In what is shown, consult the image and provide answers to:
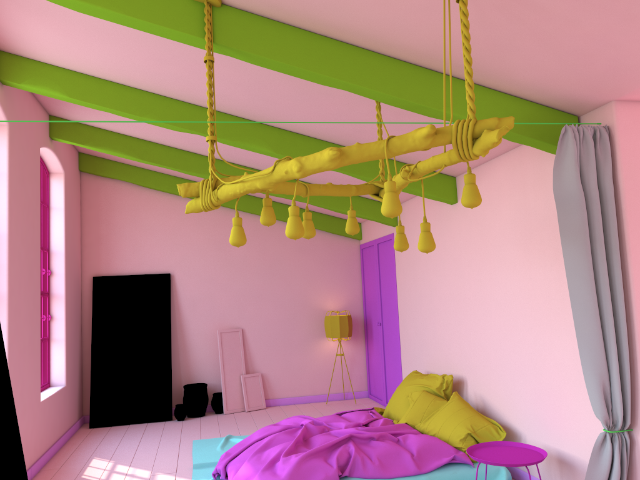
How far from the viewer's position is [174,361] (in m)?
8.69

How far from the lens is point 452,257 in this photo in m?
6.10

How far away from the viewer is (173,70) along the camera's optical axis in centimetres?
474

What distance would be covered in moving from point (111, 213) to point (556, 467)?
7.08m

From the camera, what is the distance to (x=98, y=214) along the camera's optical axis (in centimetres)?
866

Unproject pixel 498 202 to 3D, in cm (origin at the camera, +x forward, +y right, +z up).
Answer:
(515, 166, 41)

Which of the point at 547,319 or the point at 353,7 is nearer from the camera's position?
the point at 353,7

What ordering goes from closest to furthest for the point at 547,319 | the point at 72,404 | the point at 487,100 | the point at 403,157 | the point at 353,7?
the point at 353,7
the point at 487,100
the point at 547,319
the point at 403,157
the point at 72,404

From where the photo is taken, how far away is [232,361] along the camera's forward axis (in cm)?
872

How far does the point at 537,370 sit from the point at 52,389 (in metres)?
5.86

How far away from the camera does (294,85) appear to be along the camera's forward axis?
14.9 feet

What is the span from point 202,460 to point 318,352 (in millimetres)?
3444

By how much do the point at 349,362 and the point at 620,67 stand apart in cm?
681

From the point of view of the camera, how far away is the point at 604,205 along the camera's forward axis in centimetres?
369

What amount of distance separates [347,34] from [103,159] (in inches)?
243

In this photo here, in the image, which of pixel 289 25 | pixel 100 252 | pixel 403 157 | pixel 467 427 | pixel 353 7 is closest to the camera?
pixel 353 7

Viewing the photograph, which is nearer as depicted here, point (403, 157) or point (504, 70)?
point (504, 70)

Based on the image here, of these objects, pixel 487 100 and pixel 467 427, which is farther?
pixel 467 427

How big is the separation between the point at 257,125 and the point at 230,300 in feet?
13.4

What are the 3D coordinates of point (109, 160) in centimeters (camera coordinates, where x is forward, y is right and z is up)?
(865, -329, 134)

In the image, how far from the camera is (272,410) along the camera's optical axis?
8.57 meters

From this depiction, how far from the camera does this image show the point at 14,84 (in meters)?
5.13

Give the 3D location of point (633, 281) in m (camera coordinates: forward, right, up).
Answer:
(3.60, 2.04, -0.23)
